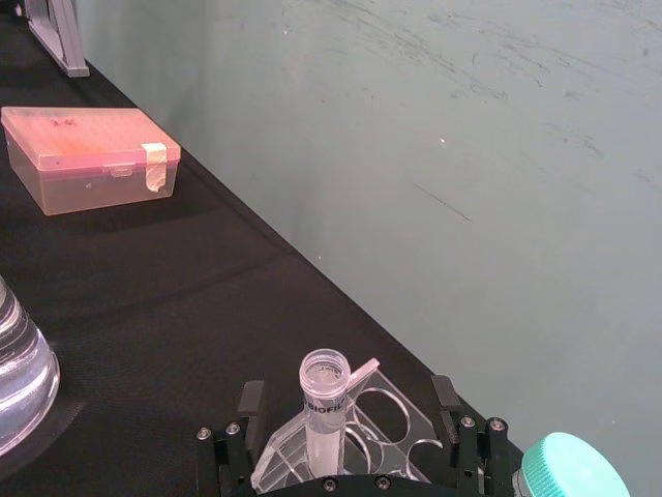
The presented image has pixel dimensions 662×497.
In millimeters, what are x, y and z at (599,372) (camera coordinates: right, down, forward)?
(392, 178, 585)

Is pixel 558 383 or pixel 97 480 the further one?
pixel 558 383

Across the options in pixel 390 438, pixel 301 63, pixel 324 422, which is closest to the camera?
pixel 324 422

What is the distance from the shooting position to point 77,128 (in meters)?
0.342

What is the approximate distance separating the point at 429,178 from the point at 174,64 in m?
0.771

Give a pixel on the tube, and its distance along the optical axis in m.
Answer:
(326, 399), 0.143 m

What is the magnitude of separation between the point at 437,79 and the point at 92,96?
19.05 inches

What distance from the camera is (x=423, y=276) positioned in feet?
2.428

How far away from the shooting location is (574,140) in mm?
529

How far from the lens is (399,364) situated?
13.06 inches

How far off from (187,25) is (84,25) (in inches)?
23.97

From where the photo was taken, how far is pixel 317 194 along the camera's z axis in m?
0.854

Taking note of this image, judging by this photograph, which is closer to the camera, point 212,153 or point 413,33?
point 413,33

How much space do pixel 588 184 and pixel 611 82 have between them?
12.5 centimetres

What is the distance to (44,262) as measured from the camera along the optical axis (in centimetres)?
29.5

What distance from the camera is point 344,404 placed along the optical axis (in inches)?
5.99

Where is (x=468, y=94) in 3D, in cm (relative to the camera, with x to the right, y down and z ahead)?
(20.6, -23.0, 60.2)

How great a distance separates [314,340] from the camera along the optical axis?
323mm
